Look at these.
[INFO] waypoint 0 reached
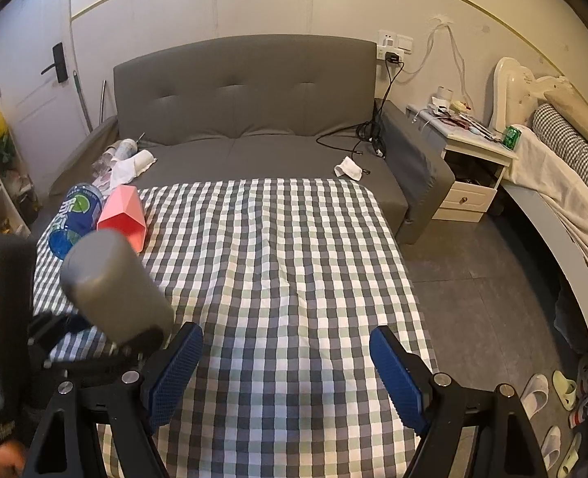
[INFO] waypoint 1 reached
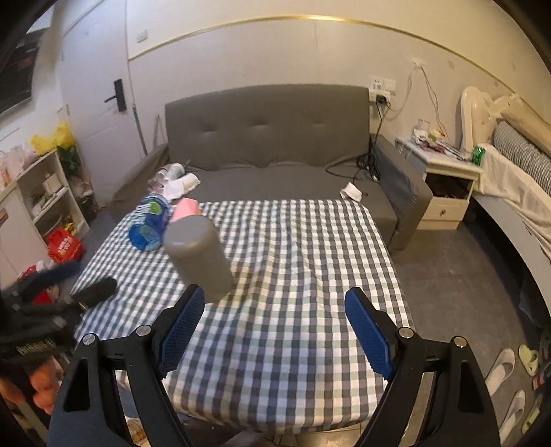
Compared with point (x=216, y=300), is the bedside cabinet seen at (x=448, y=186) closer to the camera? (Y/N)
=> N
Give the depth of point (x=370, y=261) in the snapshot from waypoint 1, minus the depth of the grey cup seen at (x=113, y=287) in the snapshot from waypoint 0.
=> 0.169 m
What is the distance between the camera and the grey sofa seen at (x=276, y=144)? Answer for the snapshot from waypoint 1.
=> 1.055 m
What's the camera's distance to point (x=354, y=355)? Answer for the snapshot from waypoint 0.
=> 0.196 m
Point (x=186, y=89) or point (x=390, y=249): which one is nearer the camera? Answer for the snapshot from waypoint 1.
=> Point (x=390, y=249)
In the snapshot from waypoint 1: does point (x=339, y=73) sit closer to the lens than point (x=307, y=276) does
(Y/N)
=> N
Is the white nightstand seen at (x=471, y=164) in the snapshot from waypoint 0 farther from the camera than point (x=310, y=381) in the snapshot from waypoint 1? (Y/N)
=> Y
